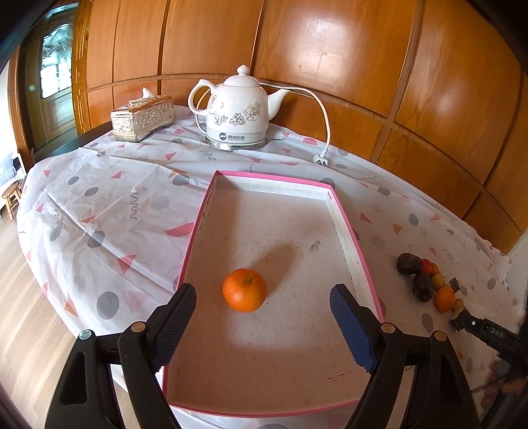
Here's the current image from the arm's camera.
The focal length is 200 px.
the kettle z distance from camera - 36.6 cm.
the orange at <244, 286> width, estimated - 3.7 cm.
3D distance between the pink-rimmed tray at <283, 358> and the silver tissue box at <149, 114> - 59.2 cm.
